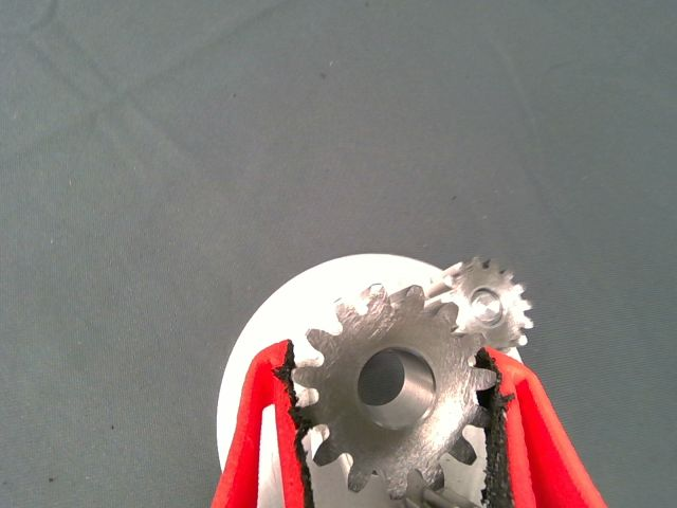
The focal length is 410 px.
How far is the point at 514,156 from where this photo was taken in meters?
0.23

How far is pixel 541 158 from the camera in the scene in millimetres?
236

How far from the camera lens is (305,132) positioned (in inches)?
8.16

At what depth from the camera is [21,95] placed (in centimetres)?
18.2

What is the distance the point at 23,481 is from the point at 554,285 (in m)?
0.24

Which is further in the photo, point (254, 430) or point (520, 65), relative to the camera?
point (520, 65)

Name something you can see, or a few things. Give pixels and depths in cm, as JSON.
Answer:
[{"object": "disc", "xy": [306, 306], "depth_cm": 18.2}, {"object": "seated gear", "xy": [489, 306], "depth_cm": 16.4}]

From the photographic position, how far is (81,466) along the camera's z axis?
15.0cm

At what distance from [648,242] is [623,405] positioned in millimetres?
96

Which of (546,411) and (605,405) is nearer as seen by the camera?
(546,411)

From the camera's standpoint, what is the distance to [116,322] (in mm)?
166

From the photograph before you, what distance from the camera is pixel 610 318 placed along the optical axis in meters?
0.22

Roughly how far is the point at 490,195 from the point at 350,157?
0.258 feet

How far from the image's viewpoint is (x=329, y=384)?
0.270ft

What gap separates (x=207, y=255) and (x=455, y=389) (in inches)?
5.17

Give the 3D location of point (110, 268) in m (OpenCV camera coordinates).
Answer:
(-0.098, 0.004, 0.171)

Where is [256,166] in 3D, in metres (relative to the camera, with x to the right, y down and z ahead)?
(-0.043, -0.044, 0.197)

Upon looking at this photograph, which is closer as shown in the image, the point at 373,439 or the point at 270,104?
the point at 373,439
